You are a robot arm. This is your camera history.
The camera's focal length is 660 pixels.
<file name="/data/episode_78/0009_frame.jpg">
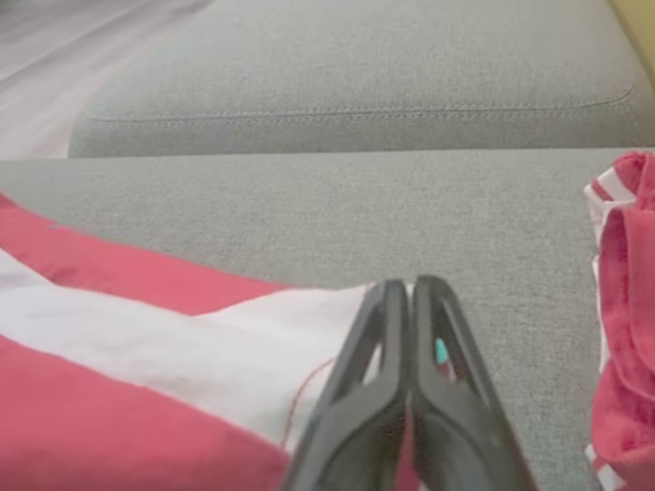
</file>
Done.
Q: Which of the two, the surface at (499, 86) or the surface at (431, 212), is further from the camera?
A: The surface at (499, 86).
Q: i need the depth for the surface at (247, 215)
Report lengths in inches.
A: 13.1 inches.
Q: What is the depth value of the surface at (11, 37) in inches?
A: 97.0 inches.
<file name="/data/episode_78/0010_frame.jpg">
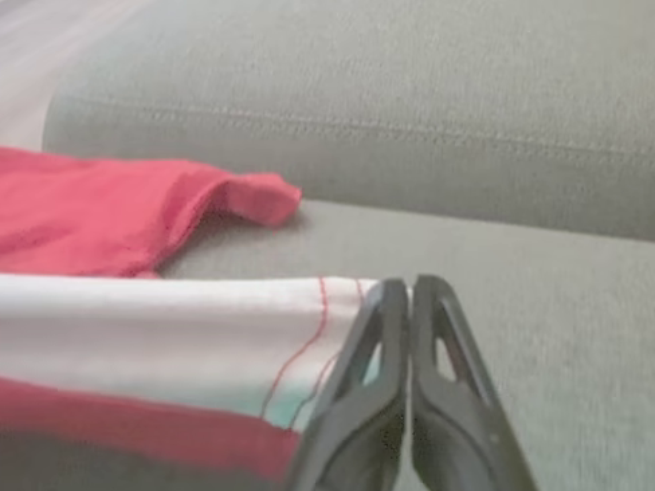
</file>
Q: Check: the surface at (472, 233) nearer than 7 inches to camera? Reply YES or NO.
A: NO.
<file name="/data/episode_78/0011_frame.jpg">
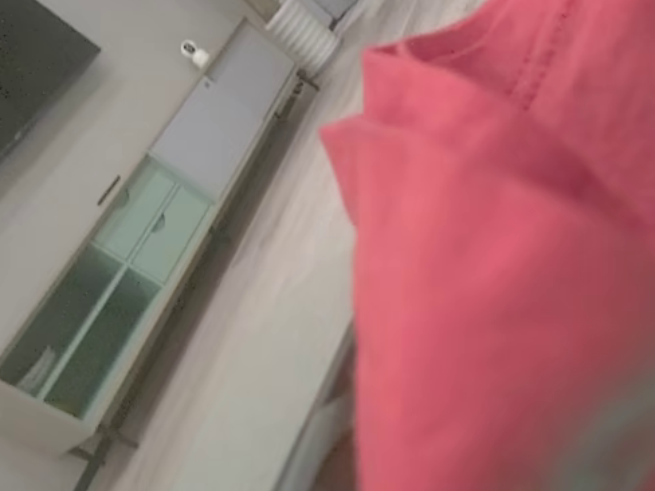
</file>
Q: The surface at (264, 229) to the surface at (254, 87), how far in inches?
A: 34.4 inches.
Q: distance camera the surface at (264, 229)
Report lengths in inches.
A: 97.5 inches.
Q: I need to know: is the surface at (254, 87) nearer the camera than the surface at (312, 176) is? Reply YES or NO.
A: NO.
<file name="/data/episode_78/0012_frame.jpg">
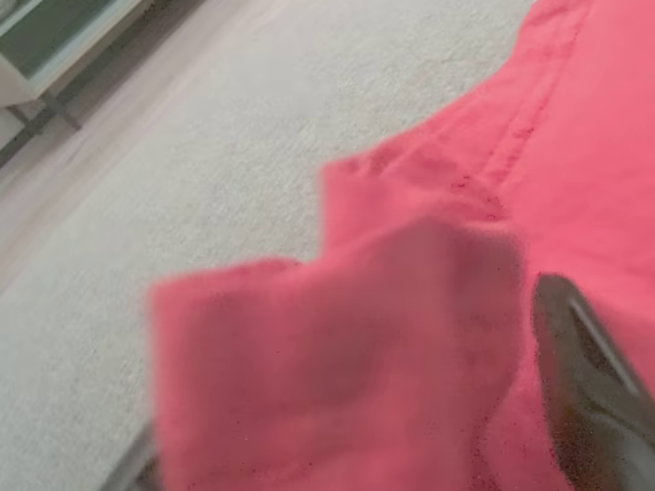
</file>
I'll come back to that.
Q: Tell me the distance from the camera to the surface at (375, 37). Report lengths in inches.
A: 14.0 inches.
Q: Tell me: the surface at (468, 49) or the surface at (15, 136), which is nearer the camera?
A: The surface at (468, 49).
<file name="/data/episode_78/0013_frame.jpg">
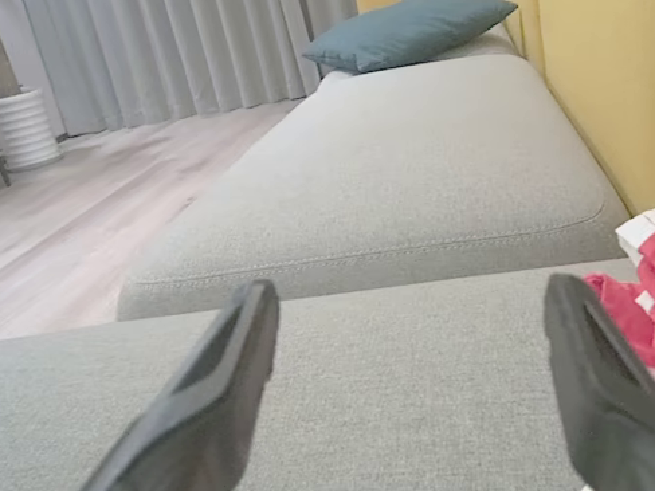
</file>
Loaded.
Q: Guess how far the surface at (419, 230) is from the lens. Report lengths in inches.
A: 25.6 inches.
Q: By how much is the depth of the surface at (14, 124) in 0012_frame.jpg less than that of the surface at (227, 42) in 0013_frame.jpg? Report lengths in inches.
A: 64.8 inches.
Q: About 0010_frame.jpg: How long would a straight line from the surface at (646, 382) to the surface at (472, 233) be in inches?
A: 4.3 inches.
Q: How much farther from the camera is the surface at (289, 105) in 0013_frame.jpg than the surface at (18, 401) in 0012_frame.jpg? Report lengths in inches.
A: 137.5 inches.
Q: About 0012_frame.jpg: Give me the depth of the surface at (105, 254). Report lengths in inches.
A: 14.4 inches.
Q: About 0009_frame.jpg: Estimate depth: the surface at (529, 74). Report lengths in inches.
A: 21.8 inches.
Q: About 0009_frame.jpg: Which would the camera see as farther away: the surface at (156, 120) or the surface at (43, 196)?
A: The surface at (156, 120).
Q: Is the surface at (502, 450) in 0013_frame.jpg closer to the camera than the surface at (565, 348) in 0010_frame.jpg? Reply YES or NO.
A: NO.
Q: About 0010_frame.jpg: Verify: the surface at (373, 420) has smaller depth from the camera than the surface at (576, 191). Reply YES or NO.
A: YES.
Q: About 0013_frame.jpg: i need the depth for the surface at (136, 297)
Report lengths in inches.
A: 28.3 inches.
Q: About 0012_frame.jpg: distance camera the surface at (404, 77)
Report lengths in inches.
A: 11.7 inches.
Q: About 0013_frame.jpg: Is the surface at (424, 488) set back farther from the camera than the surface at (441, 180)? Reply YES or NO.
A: NO.
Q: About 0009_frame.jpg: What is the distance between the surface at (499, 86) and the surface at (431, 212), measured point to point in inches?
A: 11.1 inches.
